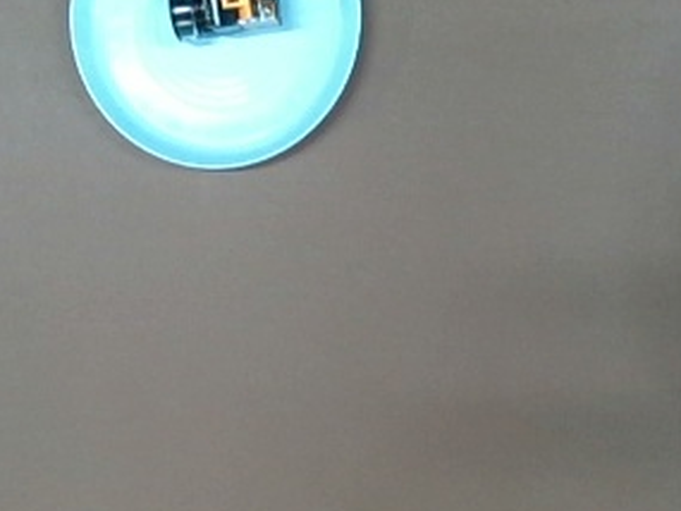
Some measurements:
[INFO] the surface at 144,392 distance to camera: 0.632 m
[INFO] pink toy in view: false
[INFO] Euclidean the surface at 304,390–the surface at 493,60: 0.249 m
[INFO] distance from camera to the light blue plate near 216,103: 0.609 m
